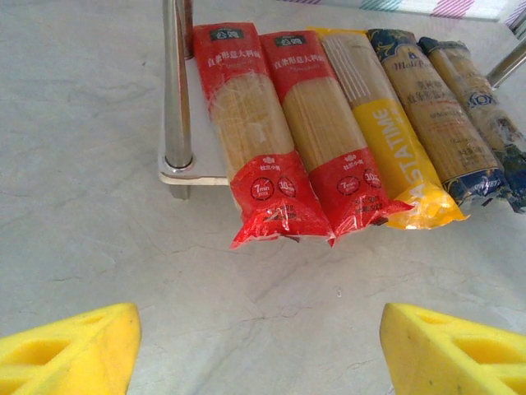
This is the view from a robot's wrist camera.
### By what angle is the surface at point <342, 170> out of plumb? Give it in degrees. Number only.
58

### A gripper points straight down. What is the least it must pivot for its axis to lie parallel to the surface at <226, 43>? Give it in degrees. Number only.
80

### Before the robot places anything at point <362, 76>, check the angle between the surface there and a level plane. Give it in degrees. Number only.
8

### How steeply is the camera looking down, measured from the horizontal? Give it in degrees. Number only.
59

